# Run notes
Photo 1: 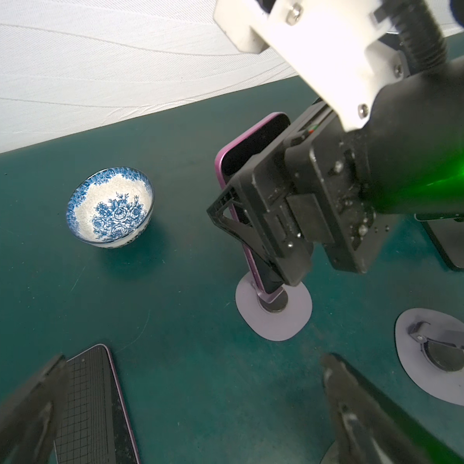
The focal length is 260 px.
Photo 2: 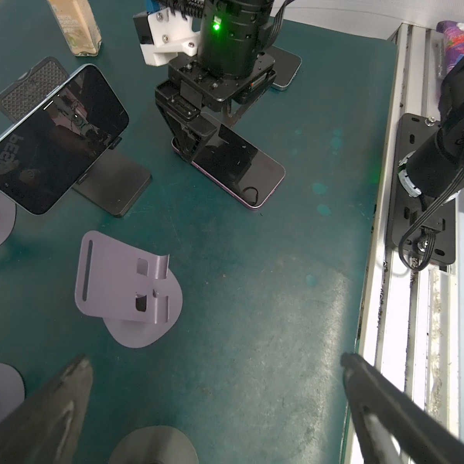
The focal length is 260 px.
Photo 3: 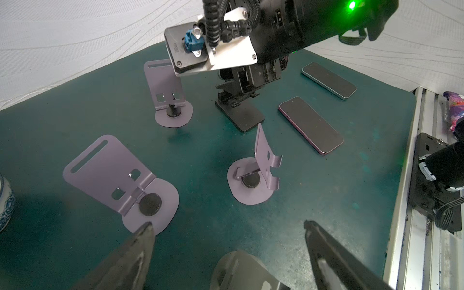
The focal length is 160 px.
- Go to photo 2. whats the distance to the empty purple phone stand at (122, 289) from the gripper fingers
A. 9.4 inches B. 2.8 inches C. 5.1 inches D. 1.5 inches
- C
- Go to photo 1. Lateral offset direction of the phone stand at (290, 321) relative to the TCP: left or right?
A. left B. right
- B
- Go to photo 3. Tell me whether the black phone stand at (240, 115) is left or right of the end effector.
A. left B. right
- B
